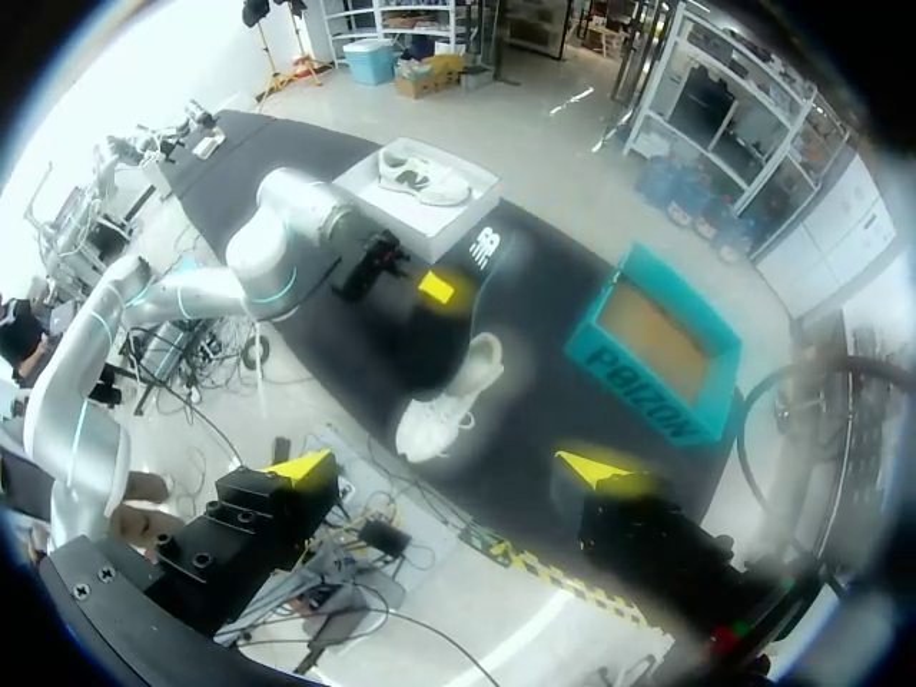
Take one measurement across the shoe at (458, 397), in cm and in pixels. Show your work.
Real size ~ 26.4 cm
Edge pixels: (402, 454), (502, 354)
Size in the image = sqrt((502 - 402)**2 + (454 - 354)**2) = 141 px
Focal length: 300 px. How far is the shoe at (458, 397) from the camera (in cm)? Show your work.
Distance from the camera = focal length * real size / size in the image = 300 * 26.4 / 141 = 56.2 cm
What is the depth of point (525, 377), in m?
0.632
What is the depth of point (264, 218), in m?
0.367
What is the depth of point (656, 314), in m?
0.670
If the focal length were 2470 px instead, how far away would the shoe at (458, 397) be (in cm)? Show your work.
Distance from the camera = focal length * real size / size in the image = 2470 * 26.4 / 141 = 462.5 cm
